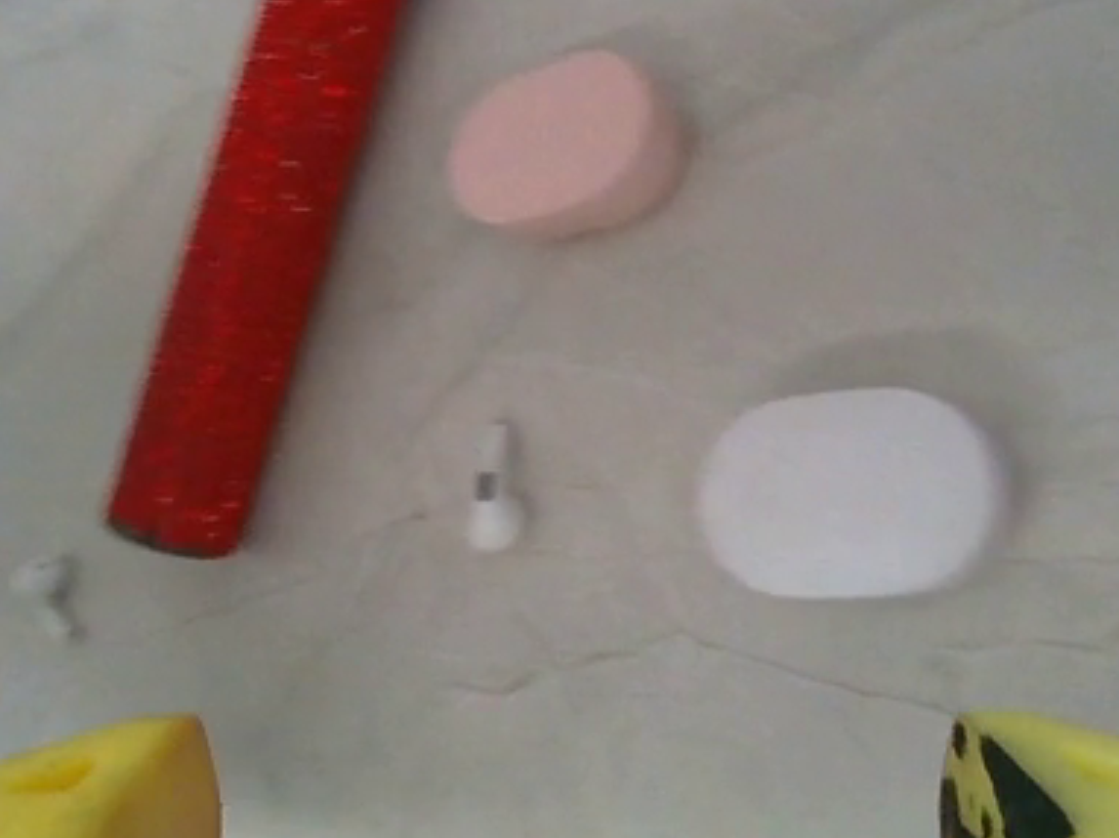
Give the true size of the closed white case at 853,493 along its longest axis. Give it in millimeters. 60 mm.
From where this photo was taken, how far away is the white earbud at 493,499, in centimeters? 28.4 cm.
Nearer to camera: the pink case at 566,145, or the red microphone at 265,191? The pink case.
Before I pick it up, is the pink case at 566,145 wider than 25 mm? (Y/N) Y.
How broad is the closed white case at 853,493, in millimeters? 40 mm.
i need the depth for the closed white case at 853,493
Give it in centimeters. 22.0 cm.
